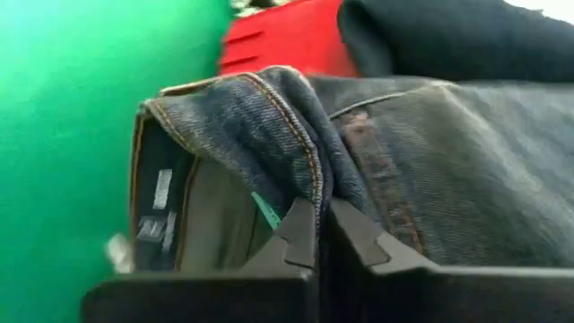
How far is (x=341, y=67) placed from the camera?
27.3cm

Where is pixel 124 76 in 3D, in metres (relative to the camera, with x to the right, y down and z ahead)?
(-0.155, -0.083, 0.279)

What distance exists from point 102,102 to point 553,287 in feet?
1.004

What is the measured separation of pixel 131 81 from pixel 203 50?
0.123 meters

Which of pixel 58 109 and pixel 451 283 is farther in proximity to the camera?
pixel 58 109

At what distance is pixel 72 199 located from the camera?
0.234 m

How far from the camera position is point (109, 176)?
26.3 cm

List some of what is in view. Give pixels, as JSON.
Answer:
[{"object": "stitched denim waistband", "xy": [270, 126]}]

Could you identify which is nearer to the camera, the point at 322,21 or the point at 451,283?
the point at 451,283

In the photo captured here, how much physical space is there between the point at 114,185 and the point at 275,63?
0.663 feet

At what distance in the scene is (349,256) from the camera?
0.226 ft

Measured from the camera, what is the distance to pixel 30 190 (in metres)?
0.209

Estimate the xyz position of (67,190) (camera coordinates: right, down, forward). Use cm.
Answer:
(-17.5, 2.3, 23.2)

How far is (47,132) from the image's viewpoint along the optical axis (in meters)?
0.219

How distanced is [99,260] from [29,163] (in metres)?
0.097

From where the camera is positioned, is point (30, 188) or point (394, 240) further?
point (30, 188)

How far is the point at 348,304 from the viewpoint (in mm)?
72

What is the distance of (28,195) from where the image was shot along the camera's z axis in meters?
0.208
